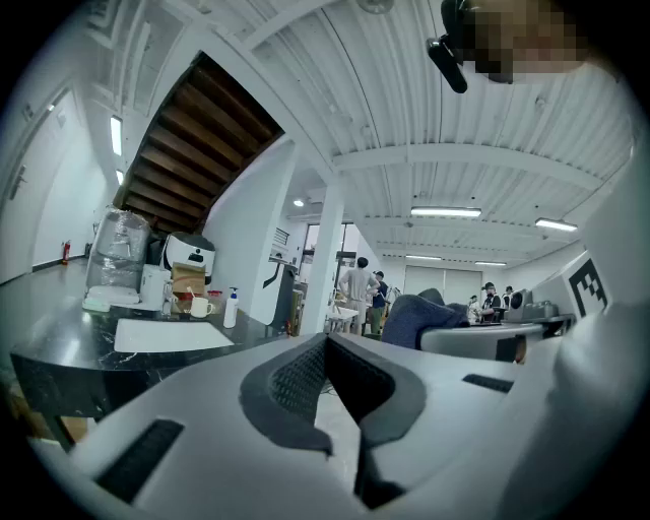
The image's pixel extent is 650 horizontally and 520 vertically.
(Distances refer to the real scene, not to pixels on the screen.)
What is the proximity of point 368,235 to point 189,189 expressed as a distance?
3.960 m

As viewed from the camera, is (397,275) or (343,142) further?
(397,275)

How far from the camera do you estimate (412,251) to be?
4395mm

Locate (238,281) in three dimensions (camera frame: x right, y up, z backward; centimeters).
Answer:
(-85.3, -22.9, -138.2)

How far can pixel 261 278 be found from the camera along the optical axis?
1.322 m

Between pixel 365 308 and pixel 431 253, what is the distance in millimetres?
2953

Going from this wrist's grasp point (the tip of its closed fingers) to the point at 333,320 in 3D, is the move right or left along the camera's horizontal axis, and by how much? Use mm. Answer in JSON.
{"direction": "right", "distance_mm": 125}

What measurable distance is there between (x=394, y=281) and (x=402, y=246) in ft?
3.945

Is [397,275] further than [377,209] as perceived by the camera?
Yes

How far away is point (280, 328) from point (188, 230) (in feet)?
7.166

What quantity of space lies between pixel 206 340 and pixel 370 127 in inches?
88.00

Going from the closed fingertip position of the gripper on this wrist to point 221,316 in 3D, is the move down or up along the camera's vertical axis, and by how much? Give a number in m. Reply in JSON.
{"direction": "down", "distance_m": 0.285}

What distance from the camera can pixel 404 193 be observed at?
2.408 metres

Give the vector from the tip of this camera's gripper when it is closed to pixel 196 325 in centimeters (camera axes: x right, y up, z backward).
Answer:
(-61.9, -26.6, -45.9)

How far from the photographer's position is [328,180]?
2.113 m

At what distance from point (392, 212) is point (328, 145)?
2.072 m

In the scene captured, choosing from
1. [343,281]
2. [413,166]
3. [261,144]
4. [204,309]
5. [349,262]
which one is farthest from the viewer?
[349,262]

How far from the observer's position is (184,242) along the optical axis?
121.1cm

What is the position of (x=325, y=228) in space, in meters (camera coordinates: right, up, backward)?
(0.009, 0.426, -2.094)

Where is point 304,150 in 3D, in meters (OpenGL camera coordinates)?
(-0.249, 1.300, -1.611)

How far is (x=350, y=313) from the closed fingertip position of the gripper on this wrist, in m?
2.520

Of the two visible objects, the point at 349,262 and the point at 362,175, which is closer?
the point at 362,175

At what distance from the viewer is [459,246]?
12.148ft

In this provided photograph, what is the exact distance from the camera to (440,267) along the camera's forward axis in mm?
4258

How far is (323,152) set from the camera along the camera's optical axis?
1.632 m

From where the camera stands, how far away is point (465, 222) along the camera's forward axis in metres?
2.539

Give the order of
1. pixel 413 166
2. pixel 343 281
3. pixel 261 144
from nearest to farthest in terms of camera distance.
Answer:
pixel 261 144 → pixel 413 166 → pixel 343 281
